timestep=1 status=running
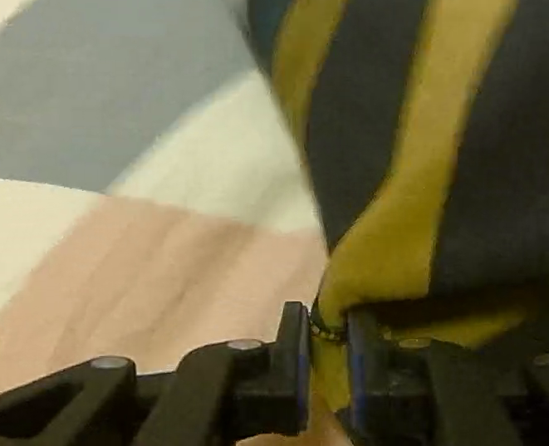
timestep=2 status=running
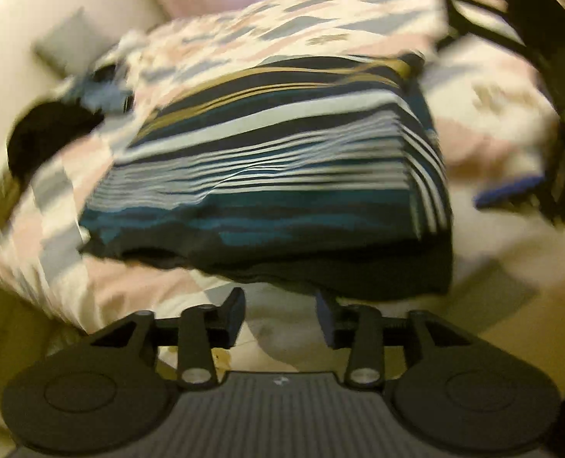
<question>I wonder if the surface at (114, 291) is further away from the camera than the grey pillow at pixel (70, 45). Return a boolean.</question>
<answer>False</answer>
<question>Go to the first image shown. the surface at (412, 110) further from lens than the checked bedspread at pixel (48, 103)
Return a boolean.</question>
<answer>False</answer>
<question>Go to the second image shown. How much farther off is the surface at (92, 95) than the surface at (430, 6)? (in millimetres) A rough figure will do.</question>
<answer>298 mm</answer>
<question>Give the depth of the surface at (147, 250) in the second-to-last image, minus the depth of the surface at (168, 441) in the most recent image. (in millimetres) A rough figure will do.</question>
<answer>158 mm</answer>
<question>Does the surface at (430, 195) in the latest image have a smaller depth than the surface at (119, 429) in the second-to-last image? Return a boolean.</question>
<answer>False</answer>
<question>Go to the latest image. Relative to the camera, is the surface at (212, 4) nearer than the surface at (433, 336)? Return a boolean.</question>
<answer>False</answer>
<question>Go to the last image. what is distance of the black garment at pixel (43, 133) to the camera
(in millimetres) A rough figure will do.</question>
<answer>564 mm</answer>
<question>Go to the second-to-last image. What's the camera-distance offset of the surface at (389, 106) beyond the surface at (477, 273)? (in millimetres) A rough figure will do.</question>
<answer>32 mm</answer>
